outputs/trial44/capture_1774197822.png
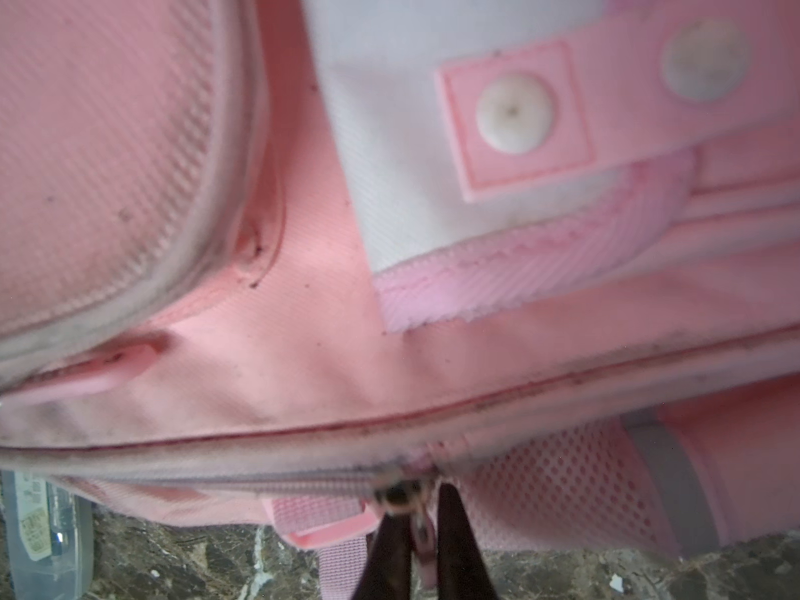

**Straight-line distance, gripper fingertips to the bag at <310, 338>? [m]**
0.053m

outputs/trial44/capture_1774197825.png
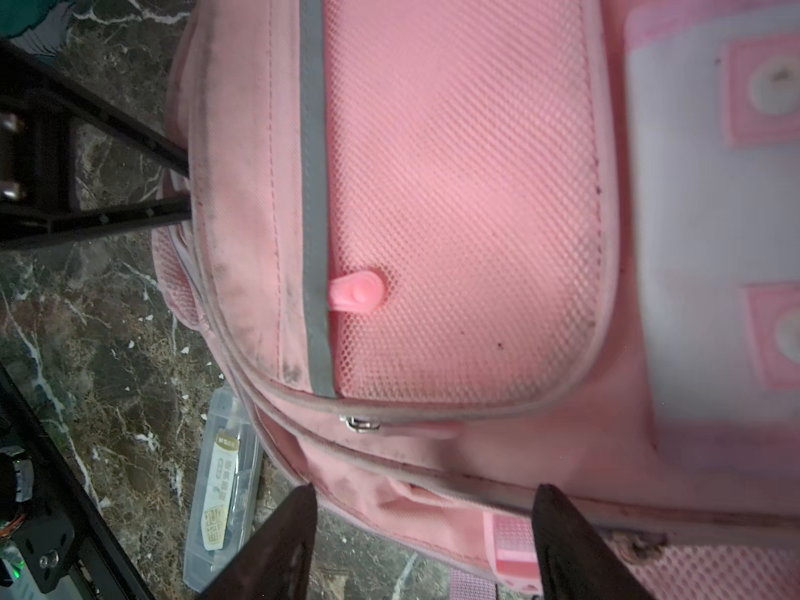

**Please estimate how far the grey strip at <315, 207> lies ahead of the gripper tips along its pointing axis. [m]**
0.064m

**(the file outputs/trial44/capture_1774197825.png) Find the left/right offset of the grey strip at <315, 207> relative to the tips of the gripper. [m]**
left 0.037m

